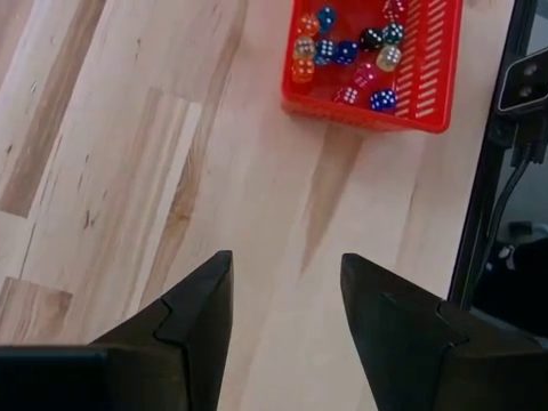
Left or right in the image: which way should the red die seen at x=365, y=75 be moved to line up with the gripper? left
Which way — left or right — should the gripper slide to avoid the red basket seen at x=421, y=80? left
